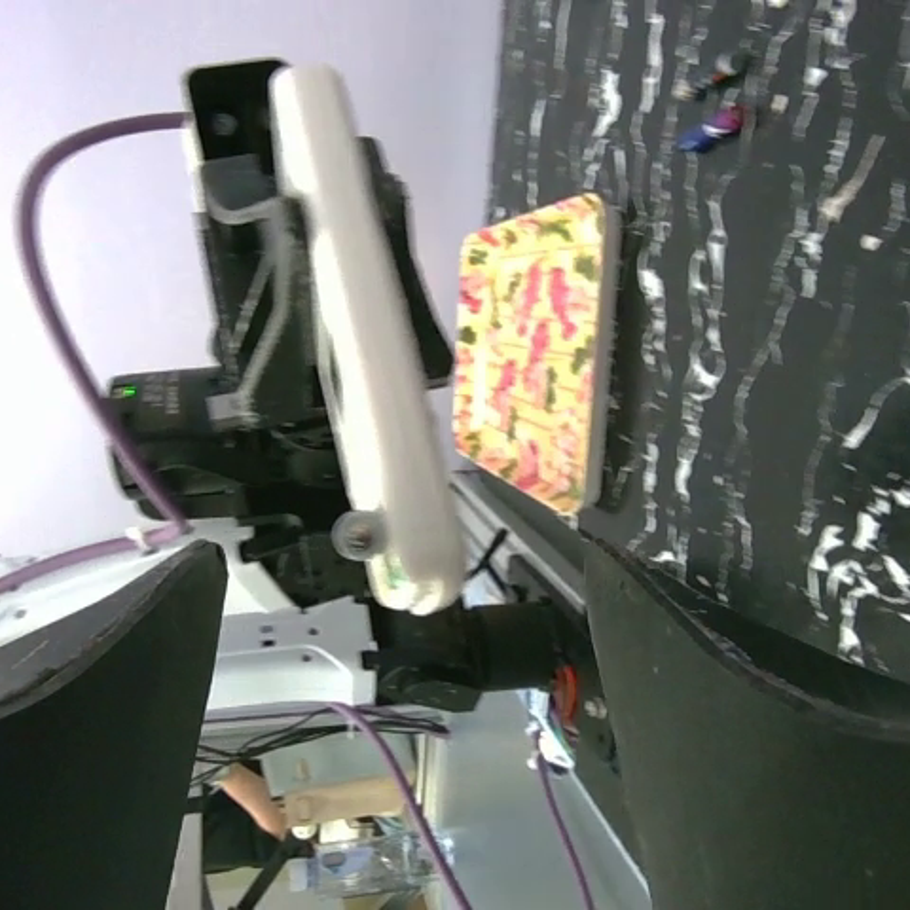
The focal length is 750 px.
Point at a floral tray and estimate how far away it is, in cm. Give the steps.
Location: (537, 273)
Endpoints: (526, 491), (542, 209)
Size in pixels = sqrt((542 - 526)**2 + (491 - 209)**2) = 282 px
Actual size ~ 21.8 cm
Distance = focal length * actual size / size in pixels = 750 * 21.8 / 282 = 58.0 cm
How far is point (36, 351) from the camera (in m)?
0.71
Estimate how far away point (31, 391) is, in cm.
71.6
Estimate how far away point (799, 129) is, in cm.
31.8
